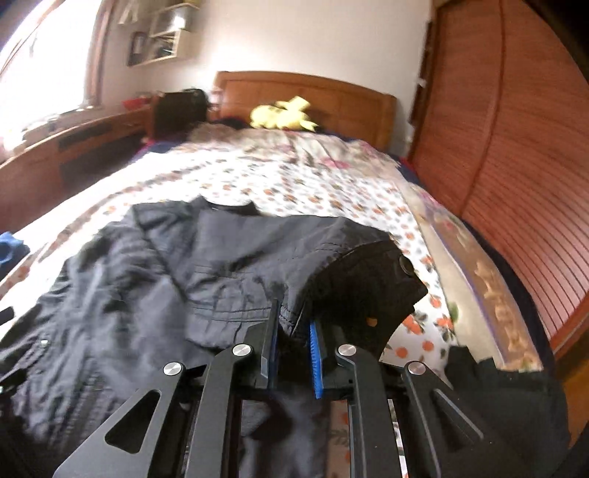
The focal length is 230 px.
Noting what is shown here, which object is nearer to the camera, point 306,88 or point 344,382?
point 344,382

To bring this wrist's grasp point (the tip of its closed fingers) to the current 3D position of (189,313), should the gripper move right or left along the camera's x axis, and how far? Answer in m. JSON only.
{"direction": "left", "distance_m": 0.134}

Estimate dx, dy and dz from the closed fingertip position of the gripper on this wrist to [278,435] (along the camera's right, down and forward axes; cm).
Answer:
(-1.7, 14.5, 3.6)

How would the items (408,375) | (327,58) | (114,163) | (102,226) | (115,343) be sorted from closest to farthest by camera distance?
(408,375) → (115,343) → (102,226) → (114,163) → (327,58)

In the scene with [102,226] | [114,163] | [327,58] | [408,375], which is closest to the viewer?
[408,375]

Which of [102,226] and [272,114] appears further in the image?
[272,114]

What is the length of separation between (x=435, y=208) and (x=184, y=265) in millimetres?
741

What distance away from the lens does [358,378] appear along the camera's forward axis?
0.06 meters

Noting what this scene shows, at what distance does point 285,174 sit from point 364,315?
770mm

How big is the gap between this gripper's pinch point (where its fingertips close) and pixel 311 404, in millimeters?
141

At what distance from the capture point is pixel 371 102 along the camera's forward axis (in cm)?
143.8

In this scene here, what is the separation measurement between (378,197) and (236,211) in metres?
0.51

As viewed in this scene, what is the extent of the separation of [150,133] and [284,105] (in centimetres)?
96.1

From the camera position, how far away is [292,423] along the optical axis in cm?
17.8

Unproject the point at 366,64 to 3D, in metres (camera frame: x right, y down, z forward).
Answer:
(0.570, -1.502, 1.303)

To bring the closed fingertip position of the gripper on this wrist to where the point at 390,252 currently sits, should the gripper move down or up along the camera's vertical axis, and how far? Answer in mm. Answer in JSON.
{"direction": "up", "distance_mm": 35}

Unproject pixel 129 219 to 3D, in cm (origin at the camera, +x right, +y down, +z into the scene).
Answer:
(-37.8, -6.9, 41.2)

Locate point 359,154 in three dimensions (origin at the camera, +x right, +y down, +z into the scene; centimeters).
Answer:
(40.1, -59.8, 129.5)

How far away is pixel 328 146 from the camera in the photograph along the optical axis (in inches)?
50.68

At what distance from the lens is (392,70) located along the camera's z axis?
1.29m

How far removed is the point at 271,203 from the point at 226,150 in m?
0.67

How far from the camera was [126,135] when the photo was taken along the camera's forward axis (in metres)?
1.16

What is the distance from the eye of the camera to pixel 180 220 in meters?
0.46

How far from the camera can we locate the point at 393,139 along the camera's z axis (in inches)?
64.63

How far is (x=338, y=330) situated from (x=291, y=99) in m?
1.82

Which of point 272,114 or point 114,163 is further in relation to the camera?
point 272,114

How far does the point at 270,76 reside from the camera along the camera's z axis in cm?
139.9
